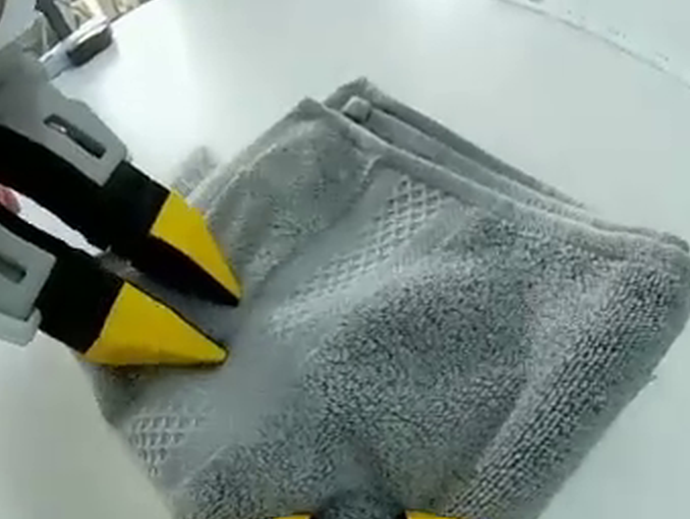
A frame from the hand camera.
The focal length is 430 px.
Q: Answer this for the image: point (536, 275) closer to the camera than point (169, 11)?
A: yes
Q: How far is point (180, 422) from where the picture was taken?
A: 13.0 centimeters
Q: Please give distance of point (489, 446) from point (21, 263).
A: 14.6 centimeters
